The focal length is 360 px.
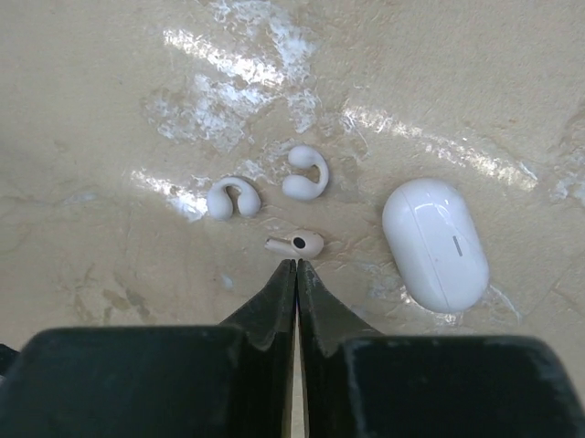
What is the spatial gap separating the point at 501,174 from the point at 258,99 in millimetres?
128

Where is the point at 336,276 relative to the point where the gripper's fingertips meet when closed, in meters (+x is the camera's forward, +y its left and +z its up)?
(0.047, -0.022, -0.011)

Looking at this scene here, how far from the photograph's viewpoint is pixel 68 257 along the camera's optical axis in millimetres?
220

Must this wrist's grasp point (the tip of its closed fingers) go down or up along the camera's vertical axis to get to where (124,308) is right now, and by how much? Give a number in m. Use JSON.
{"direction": "down", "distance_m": 0.034}

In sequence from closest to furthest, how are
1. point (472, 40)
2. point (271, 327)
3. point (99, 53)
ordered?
point (271, 327) < point (472, 40) < point (99, 53)

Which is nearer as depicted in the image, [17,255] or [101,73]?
[101,73]

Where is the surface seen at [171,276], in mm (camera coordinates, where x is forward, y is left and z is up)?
(212, 76, -31)

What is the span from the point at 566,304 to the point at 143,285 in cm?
23.2

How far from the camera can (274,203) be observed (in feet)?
0.640

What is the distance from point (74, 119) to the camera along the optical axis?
0.204 meters

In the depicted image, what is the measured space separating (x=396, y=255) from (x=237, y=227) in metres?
0.087

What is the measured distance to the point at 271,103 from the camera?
0.611 feet

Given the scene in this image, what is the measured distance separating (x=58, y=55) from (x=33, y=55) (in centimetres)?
1.5

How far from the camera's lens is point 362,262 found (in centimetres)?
19.3

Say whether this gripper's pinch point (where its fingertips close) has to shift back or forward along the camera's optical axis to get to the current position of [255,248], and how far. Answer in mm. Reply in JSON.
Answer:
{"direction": "forward", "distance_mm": 52}

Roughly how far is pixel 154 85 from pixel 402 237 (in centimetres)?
15.3

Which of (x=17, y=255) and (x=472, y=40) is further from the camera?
(x=17, y=255)

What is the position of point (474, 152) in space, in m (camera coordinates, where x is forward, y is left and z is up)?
(0.176, -0.086, 0.035)

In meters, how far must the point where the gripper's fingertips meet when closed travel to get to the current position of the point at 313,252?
0.043

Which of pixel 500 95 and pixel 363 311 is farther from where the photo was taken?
pixel 363 311

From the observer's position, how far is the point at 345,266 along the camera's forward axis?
0.641 ft

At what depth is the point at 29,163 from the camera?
0.699ft

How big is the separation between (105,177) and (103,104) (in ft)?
0.134

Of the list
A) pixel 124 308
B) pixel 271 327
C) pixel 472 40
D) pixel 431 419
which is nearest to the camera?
pixel 431 419

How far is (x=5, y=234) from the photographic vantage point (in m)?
0.224

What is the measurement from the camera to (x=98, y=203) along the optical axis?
211 millimetres

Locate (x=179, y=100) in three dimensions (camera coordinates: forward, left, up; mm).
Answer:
(193, 65, 67)
